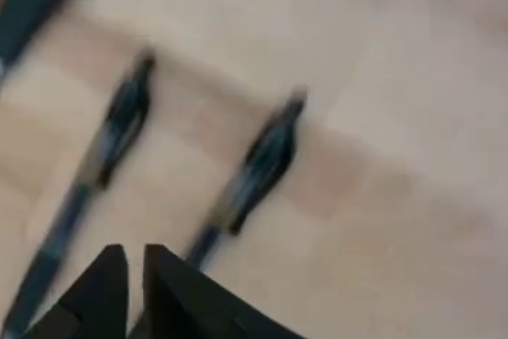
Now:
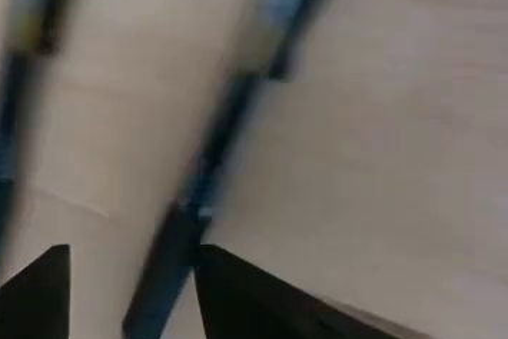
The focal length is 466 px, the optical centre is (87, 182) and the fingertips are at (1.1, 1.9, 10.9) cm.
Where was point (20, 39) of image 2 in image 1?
[88, 177]
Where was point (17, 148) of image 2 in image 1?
[70, 239]
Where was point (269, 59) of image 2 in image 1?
[230, 222]
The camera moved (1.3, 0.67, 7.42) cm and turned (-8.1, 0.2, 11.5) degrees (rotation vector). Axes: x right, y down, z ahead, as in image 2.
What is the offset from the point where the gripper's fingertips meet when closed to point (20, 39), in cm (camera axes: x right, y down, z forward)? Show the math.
Match in image 1: (88, 177)
Lens distortion: small
Corrected for the turn = (88, 177) rotated by (8.1, -0.2, -11.5) degrees = (79, 111)
Shift in y = 111 - 39 = 72 px
Pixels from centre = 111 - 182 = -71 px
Depth = (focal length * move down - pixels from centre * move ahead) / shift = (466 * 0.67 - (-71) * 7.42) / 72 = (312.22 - (-526.82)) / 72 = 839.04 / 72 = 11.7 cm
Right of the camera = (x - centre x) * depth / focal length = (20 - 87) * 11.7 / 466 = -1.7 cm
Down from the camera = (y - centre y) * depth / focal length = (39 - 182) * 11.7 / 466 = -3.6 cm
From the fingertips = (right, down, depth) - fingertips = (-1.7, -3.6, 11.7) - (1.1, 1.9, 10.9) = (-2.8, -5.5, 0.8) cm
Would closing now pinch that exact spot? no
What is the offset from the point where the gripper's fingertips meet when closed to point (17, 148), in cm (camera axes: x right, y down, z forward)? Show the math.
Match in image 1: (70, 239)
Lens distortion: small
Corrected for the turn = (70, 239) rotated by (8.1, -0.2, -11.5) degrees = (74, 176)
Shift in x = 74 - 17 = 57 px
Pixels from centre = 74 - 87 = -13 px
Depth = (focal length * move right - pixels from centre * move ahead) / shift = (466 * 1.3 - (-13) * 7.42) / 57 = (605.8 - (-96.46)) / 57 = 702.26 / 57 = 12.3 cm
Right of the camera = (x - centre x) * depth / focal length = (17 - 87) * 12.3 / 466 = -1.8 cm
Down from the camera = (y - centre y) * depth / focal length = (148 - 182) * 12.3 / 466 = -0.9 cm
From the fingertips = (right, down, depth) - fingertips = (-1.8, -0.9, 12.3) - (1.1, 1.9, 10.9) = (-2.9, -2.8, 1.4) cm
Would closing now pinch that exact spot? no
